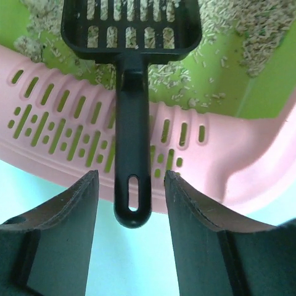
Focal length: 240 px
[INFO] depth reading for the black slotted scoop at (132, 154): 15 centimetres
